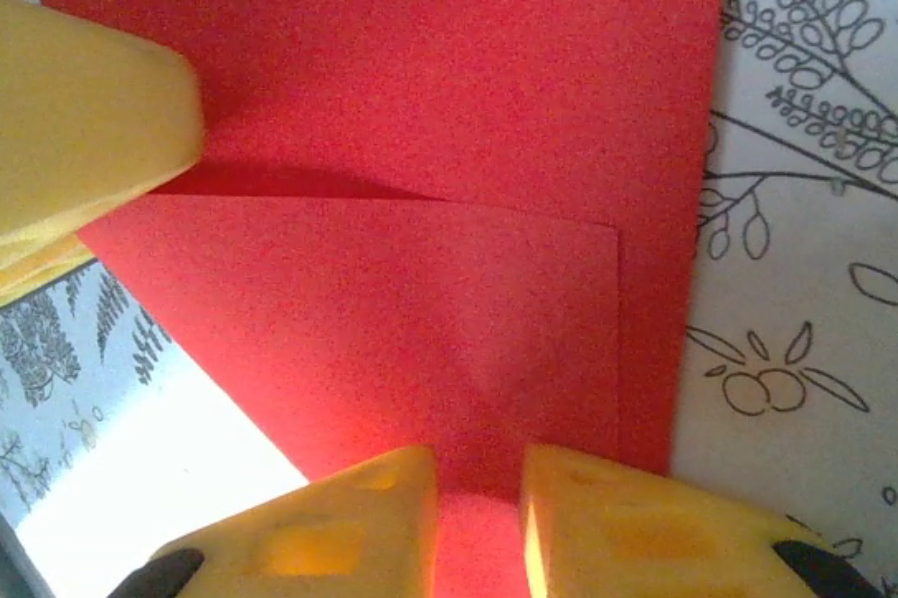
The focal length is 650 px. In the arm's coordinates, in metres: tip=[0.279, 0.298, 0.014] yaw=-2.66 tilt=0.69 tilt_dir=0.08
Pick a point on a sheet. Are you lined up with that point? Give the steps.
Sheet: pixel (392, 17)
Spot straight below the gripper: (488, 475)
Offset right in the image ~ -0.013 m
Offset up in the image ~ 0.064 m
Image right, in the arm's axes = (cos(yaw), sin(yaw)) = (cos(-2.66), sin(-2.66)) = (-0.886, -0.463)
Image up, in the arm's axes = (-sin(yaw), cos(yaw)) = (0.463, -0.886)
Move = offset right * image right + offset up * image up = -0.013 * (-0.886, -0.463) + 0.064 * (0.463, -0.886) = (0.041, -0.051) m
New position = tip + move = (0.279, 0.298) + (0.041, -0.051) = (0.320, 0.247) m
Distance to move = sqrt(0.041**2 + (-0.051)**2) = 0.065 m
Lined up (within 0.02 m)? 0.065 >= 0.02, so no
